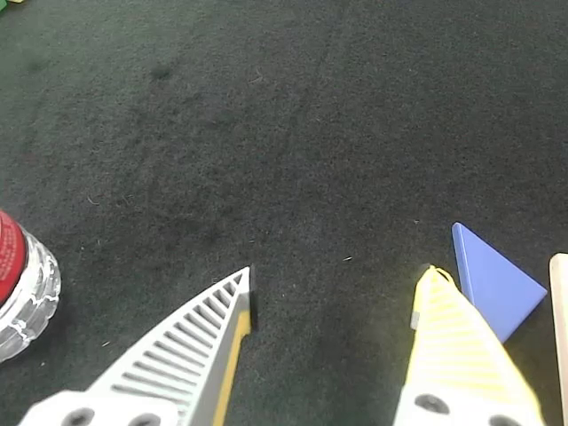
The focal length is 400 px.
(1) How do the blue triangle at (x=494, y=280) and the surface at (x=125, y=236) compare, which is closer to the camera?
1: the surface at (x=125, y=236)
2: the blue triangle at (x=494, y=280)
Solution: 2: the blue triangle at (x=494, y=280)
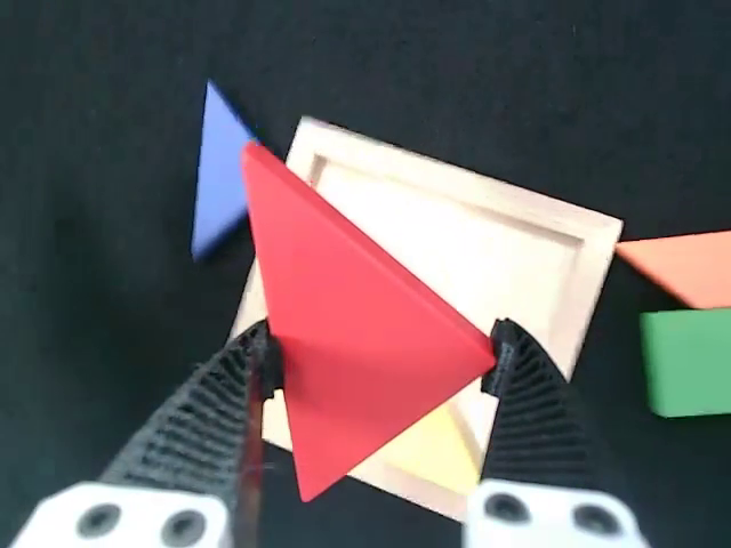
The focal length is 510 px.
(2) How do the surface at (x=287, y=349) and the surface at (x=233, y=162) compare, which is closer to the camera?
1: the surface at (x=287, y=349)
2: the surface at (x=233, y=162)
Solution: 1: the surface at (x=287, y=349)
